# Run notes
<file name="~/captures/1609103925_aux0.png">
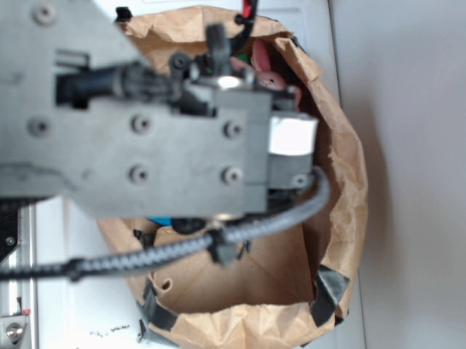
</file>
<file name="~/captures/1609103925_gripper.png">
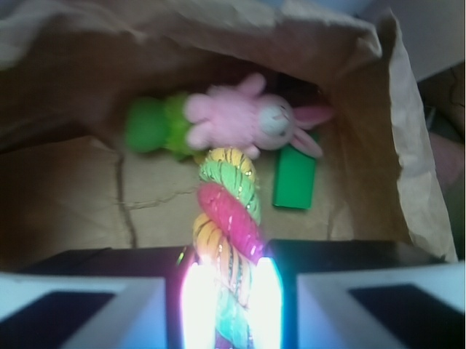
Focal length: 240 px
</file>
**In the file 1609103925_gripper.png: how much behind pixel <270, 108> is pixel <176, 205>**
3.7 centimeters

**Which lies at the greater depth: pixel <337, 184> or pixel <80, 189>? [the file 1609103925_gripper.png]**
pixel <337, 184>

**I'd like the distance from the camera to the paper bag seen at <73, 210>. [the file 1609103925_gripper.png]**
16.8 centimeters

